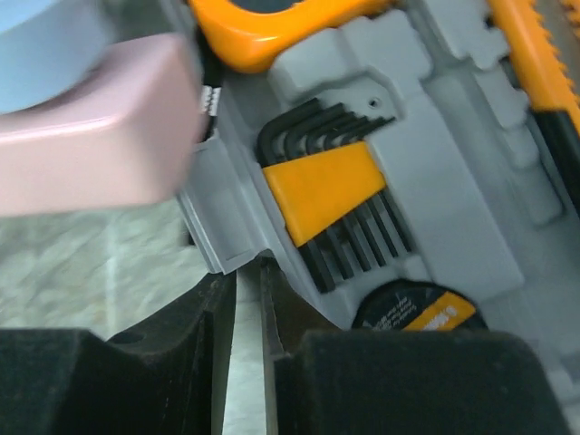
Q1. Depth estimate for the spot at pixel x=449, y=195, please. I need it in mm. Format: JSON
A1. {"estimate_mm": 139}

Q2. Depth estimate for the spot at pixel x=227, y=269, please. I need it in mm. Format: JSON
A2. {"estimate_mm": 131}

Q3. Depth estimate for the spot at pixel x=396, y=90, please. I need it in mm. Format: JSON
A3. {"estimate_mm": 135}

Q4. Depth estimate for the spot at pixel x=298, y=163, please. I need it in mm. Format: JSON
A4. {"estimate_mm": 139}

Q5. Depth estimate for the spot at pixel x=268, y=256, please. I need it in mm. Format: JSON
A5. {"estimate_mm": 137}

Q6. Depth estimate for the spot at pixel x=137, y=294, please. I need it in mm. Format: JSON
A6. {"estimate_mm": 164}

